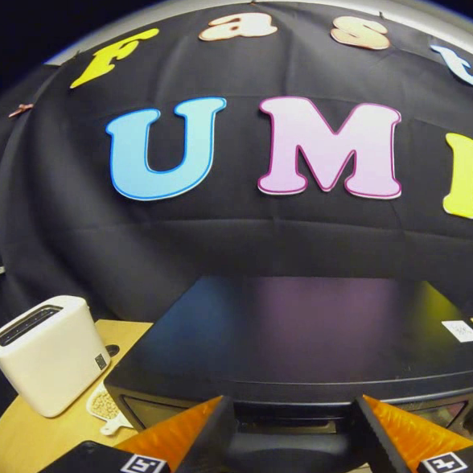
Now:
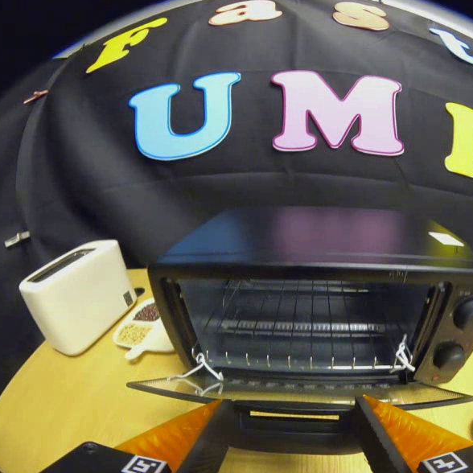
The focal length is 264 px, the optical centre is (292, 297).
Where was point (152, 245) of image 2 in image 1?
[127, 298]
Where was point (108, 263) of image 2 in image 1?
[76, 324]
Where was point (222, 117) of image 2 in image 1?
[204, 151]
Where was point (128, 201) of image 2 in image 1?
[102, 244]
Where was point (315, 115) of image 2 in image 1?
[306, 151]
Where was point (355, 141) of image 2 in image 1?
[348, 182]
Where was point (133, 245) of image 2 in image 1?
[108, 295]
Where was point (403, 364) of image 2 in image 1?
hidden
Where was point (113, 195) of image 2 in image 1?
[86, 236]
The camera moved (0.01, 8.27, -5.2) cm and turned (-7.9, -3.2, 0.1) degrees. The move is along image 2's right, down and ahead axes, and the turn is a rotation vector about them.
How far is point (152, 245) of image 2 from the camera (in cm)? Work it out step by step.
In image 1: (127, 298)
Lens distortion: too large to triangulate
Depth ≈ 70.6 cm
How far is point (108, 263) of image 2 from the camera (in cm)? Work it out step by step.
In image 1: (76, 324)
Lens distortion: too large to triangulate
Depth ≈ 39.7 cm
